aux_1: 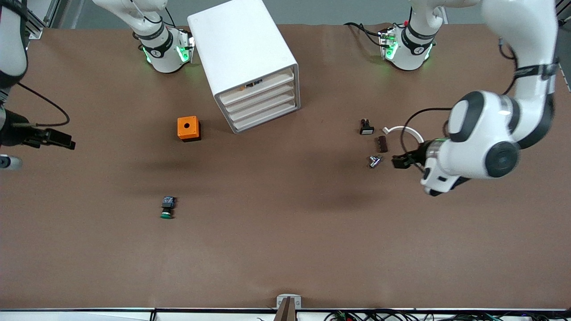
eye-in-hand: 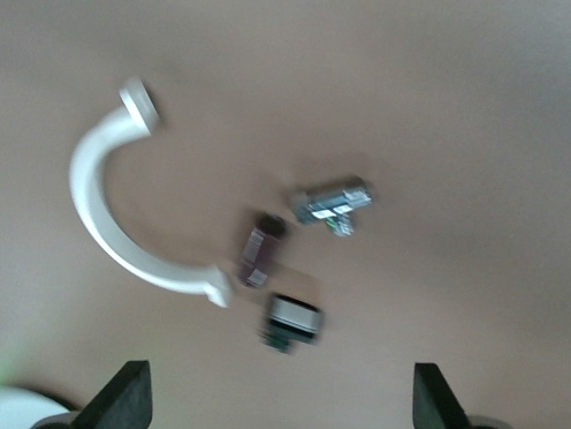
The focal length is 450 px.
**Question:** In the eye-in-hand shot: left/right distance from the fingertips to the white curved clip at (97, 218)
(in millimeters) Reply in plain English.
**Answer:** To be in line with the white curved clip at (97, 218), the fingertips should slide 168 mm left.

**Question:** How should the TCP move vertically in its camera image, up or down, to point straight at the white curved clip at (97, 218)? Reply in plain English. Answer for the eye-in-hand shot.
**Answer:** Judging by the wrist camera, the tool tip reaches alignment with the white curved clip at (97, 218) by moving up.

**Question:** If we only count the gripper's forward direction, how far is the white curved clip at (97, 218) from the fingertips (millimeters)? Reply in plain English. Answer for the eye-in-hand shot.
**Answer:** Projected onto the approach axis, the distance from the fingertips to the white curved clip at (97, 218) comes to 212 mm.

